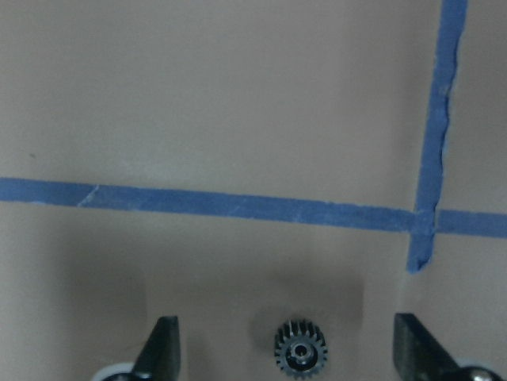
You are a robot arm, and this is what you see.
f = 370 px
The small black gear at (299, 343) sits 11 mm from the gripper's fingertips.
